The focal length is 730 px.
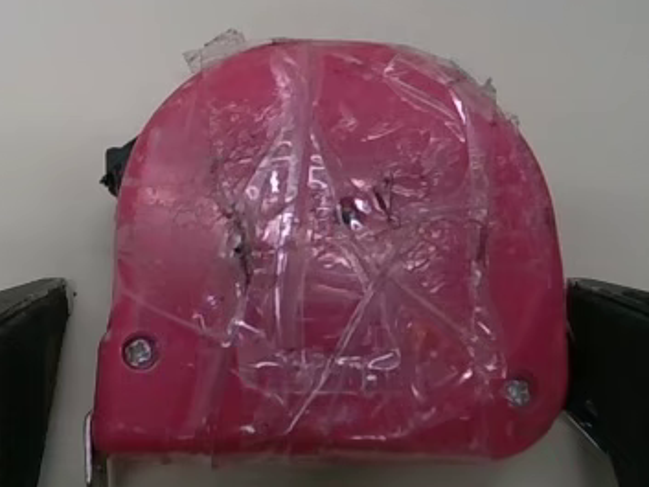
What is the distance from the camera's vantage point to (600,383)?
9.4 cm

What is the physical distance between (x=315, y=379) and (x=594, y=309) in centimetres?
3.9

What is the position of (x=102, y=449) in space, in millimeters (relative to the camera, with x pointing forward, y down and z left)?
(78, 23, 25)

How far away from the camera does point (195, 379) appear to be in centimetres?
7.9

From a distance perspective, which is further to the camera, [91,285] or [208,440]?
[91,285]

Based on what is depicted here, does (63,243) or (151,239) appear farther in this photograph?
(63,243)

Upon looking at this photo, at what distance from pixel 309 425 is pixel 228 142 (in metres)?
0.034

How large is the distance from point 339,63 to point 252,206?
0.023 metres

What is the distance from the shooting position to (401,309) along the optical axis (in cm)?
8.3

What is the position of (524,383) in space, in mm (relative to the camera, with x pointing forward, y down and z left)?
(85, 16, -23)

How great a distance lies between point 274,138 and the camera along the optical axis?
88mm

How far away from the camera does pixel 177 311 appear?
81 millimetres

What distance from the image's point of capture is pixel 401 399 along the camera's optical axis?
0.081 metres

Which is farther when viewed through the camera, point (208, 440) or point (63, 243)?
point (63, 243)

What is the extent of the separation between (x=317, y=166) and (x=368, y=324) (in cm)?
2.0

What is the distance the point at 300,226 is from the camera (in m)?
0.084

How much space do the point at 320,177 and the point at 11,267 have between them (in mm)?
48

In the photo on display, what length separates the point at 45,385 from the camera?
0.086 metres

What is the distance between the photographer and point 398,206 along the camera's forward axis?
0.087 metres

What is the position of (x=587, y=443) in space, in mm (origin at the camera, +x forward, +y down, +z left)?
(102, 27, -35)
